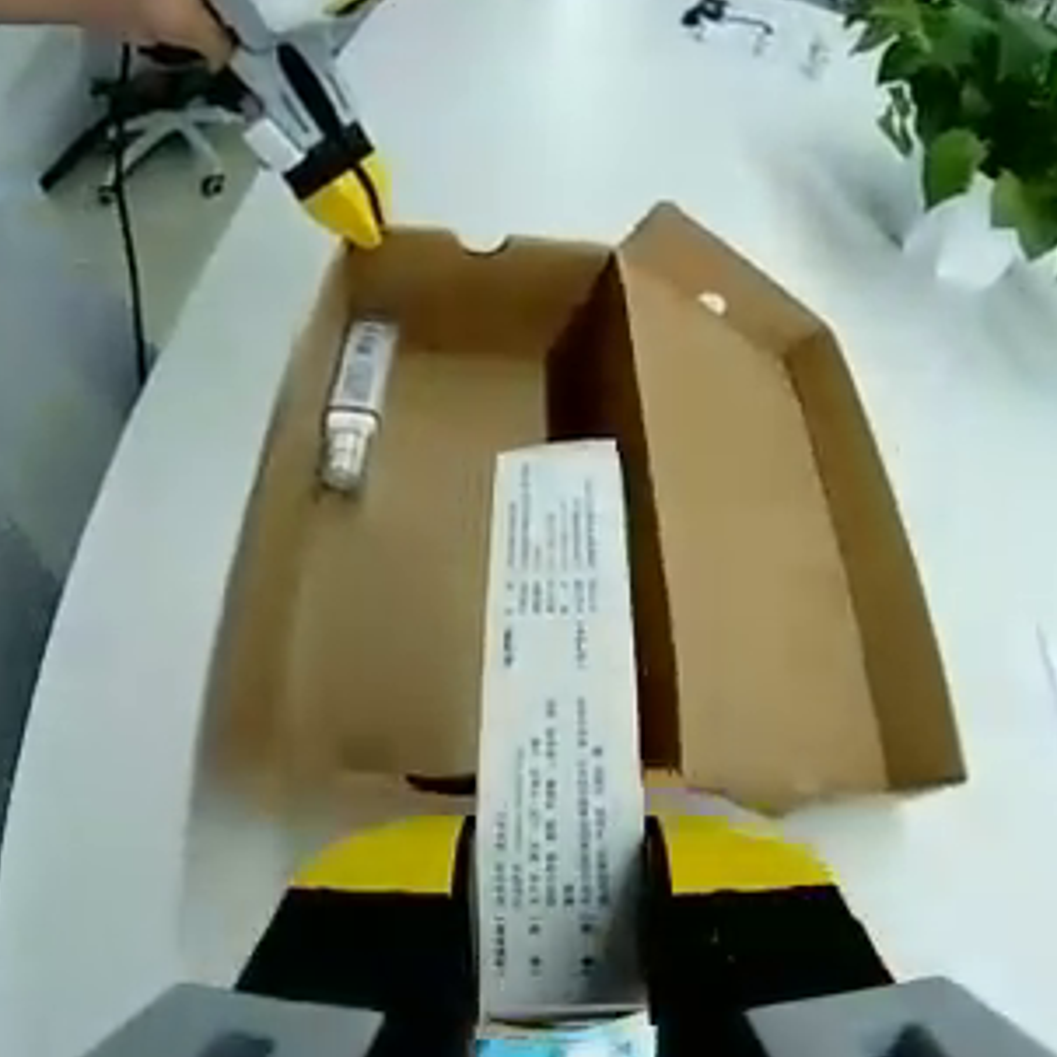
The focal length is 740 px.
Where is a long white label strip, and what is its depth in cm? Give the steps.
Pixel: (554, 768)
Opposite edges: (481, 731), (635, 731)
Apparent size = 635 - 481 = 154 px
True size: about 2.5 cm
Depth = focal length * true size / apparent size = 740 * 2.5 / 154 = 12.0 cm
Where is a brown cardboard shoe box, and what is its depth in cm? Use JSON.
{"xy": [789, 656], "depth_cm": 30.5}
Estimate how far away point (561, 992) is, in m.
0.090
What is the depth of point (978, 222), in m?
0.579
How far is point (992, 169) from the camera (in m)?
0.505
